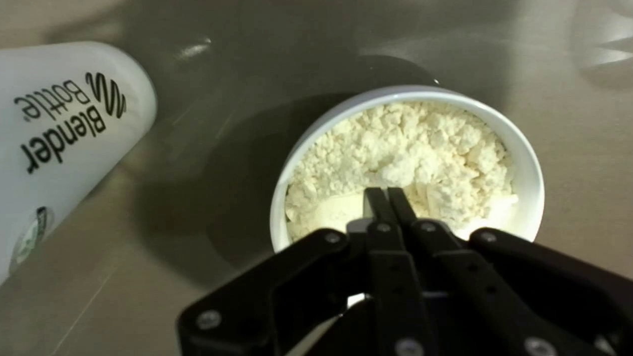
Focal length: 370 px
Q1. How much distance separates the camera from the point at column 582, row 232? Tell me briefly.
A1. 0.31 m.

Q2. Which one's nearer, the point at column 87, row 89 or the point at column 247, row 207? Tell me briefly.
A2. Closer: the point at column 87, row 89

Q3. Estimate the camera's range to the point at column 610, row 157. Tell me briefly.
A3. 0.28 m.

Q4. Would the point at column 140, row 17 be more than 0.1 m from the camera in this shot? (Y/N)
A4. Y

Q5. Let me know the depth of the point at column 305, row 31. Tell me briefly.
A5. 0.24 m or so.

Q6. depth from camera for the point at column 472, row 274
Tell me briefly.
A6. Around 0.09 m.

